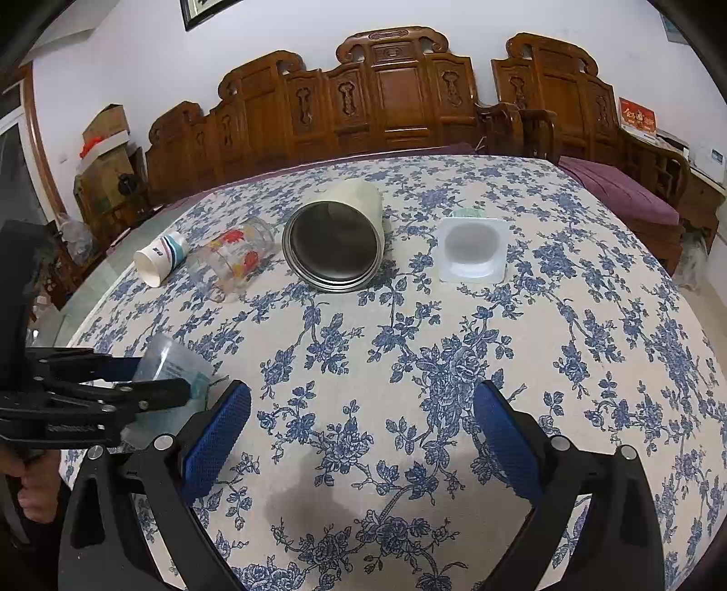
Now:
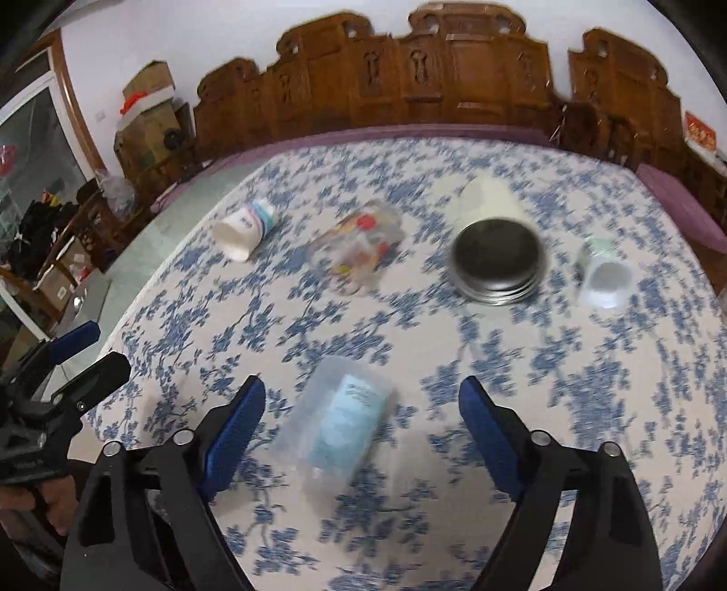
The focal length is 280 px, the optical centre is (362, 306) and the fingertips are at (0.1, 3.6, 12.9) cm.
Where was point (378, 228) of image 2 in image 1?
[244, 241]
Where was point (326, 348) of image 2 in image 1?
[196, 345]
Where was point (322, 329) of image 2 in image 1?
[197, 331]
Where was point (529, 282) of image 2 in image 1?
[373, 264]
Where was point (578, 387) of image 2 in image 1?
[433, 359]
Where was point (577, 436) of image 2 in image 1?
[430, 414]
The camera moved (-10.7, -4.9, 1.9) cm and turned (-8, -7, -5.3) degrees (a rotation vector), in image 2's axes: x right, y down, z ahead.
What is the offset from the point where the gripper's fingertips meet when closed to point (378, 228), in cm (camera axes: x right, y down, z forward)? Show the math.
Same point in image 1: (244, 241)
Lens distortion: too large to triangulate
Estimated depth: about 27.7 cm
Right of the camera: about 1.6 cm
Down from the camera: about -7.9 cm
From the fingertips = (right, down, depth) - fingertips = (1.6, -7.9, 27.7) - (0.1, 3.6, 12.9) = (1.5, -11.5, 14.8) cm
Between the fingers? no
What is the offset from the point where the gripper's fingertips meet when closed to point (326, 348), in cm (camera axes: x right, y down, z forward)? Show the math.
Same point in image 1: (196, 345)
Lens distortion: too large to triangulate
Estimated depth: about 25.1 cm
Right of the camera: about -3.3 cm
Down from the camera: about 3.9 cm
From the fingertips = (right, down, depth) - fingertips = (-3.3, 3.9, 25.1) - (0.1, 3.6, 12.9) = (-3.4, 0.3, 12.2) cm
Between the fingers? no
